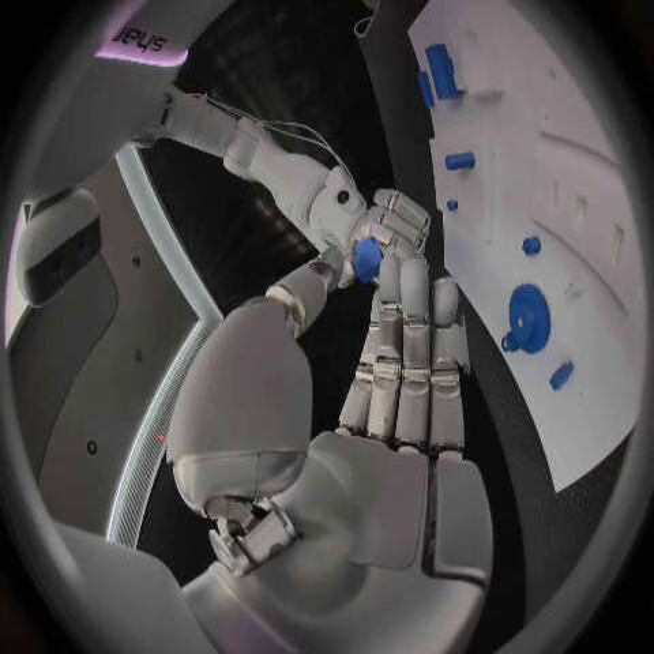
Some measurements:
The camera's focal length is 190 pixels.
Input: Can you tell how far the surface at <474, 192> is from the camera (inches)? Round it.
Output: From the viewpoint of this photo, the surface at <474, 192> is 6 in away.
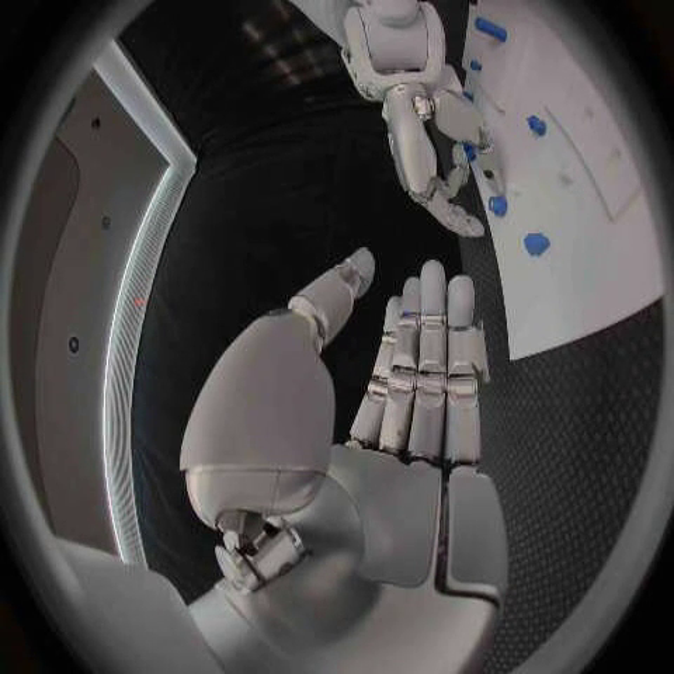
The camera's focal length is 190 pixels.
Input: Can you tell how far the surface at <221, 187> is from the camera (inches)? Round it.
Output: From the viewpoint of this photo, the surface at <221, 187> is 40 in away.
